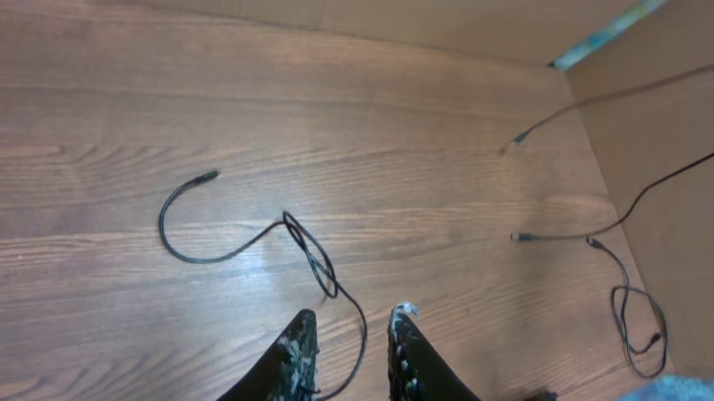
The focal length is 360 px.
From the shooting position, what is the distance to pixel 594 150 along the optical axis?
38.09 inches

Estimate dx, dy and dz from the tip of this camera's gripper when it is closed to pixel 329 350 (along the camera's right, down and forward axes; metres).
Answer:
(-0.041, 0.187, 0.440)

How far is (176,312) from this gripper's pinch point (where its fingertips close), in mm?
459

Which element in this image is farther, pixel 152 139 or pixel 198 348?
pixel 152 139

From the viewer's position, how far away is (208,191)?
0.535m

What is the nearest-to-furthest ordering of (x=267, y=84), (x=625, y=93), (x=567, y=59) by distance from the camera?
(x=267, y=84) → (x=625, y=93) → (x=567, y=59)

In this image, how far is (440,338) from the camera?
24.15 inches

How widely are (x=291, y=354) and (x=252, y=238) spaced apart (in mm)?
494

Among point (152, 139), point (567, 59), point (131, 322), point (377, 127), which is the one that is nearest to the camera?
point (131, 322)

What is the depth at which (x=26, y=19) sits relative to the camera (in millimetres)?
509

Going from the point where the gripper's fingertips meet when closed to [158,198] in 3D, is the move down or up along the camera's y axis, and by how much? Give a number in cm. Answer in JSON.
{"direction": "up", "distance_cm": 3.7}

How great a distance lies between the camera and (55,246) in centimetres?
44.2

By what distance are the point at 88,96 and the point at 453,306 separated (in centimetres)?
66.0

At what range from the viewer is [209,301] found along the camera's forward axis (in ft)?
1.613

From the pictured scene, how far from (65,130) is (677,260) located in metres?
1.197

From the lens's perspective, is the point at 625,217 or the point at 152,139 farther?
the point at 625,217

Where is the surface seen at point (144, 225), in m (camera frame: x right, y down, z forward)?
(-0.289, 0.033, 0.487)

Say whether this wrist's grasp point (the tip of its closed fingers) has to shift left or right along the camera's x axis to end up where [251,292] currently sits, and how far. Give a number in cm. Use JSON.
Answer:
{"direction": "left", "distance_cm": 15.1}

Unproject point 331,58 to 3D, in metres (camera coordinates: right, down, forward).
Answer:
(-0.051, -0.278, 0.706)

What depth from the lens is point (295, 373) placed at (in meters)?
0.066

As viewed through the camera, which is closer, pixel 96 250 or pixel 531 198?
pixel 96 250

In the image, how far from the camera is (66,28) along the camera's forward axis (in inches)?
20.75

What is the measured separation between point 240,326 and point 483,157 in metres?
0.587

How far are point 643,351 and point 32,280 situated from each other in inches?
44.00

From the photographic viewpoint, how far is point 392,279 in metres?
0.611

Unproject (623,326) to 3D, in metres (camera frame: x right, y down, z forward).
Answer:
(0.591, 0.281, 0.800)

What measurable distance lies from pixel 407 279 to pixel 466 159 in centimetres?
30.0
